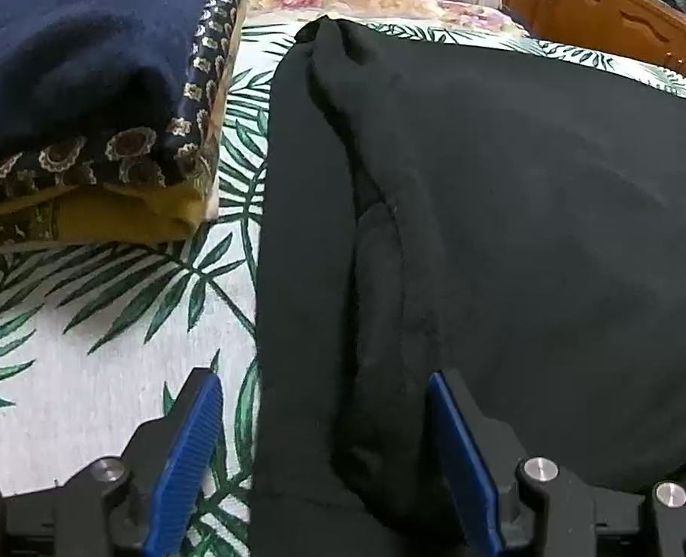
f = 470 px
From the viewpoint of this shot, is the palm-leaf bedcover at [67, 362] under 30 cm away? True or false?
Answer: True.
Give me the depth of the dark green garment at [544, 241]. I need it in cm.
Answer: 18
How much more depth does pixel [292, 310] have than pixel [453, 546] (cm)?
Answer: 4
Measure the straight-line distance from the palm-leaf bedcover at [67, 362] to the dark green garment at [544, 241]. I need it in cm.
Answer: 19
